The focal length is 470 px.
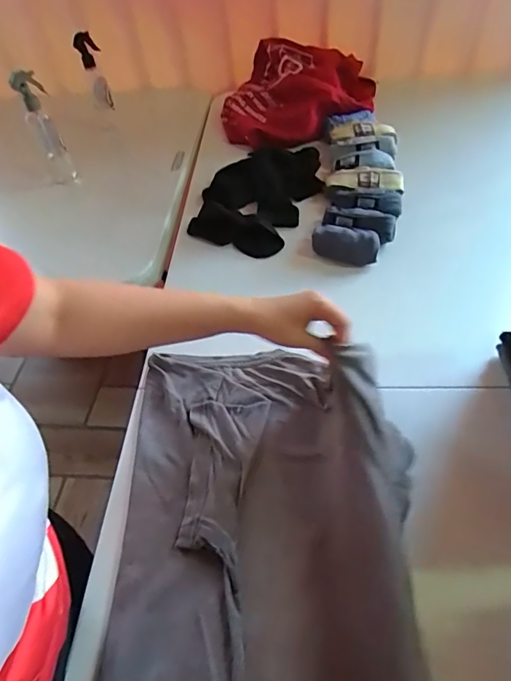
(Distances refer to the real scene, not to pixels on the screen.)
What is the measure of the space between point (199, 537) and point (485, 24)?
0.890 metres

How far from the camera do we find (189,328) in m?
0.458

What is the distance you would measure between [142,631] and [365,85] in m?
1.103

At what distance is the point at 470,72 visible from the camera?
97.8 centimetres

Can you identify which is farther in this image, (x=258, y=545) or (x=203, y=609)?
(x=258, y=545)

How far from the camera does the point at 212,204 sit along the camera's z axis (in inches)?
31.75

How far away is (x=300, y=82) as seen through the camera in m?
0.948

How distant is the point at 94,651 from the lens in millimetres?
464

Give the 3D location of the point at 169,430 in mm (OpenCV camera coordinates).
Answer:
(-102, 106, 567)

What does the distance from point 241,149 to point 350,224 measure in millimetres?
363

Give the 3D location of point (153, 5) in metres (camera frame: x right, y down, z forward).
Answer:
(-0.239, -0.789, 1.078)

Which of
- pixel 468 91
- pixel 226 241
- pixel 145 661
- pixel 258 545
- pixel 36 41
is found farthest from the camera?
pixel 36 41

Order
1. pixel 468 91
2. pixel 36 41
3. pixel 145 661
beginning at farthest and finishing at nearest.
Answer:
pixel 36 41
pixel 468 91
pixel 145 661

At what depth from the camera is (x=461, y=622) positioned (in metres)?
0.474

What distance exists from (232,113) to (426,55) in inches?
16.44

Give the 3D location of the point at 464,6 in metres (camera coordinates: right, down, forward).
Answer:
(0.330, -0.525, 0.719)

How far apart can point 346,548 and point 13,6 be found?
1.384 metres

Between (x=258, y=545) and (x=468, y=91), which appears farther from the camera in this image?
(x=468, y=91)

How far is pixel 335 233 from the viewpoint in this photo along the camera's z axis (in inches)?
28.38

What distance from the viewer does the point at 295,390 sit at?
589 millimetres

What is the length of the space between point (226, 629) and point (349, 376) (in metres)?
0.255

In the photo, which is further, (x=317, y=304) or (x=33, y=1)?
(x=33, y=1)

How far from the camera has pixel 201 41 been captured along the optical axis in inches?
44.33
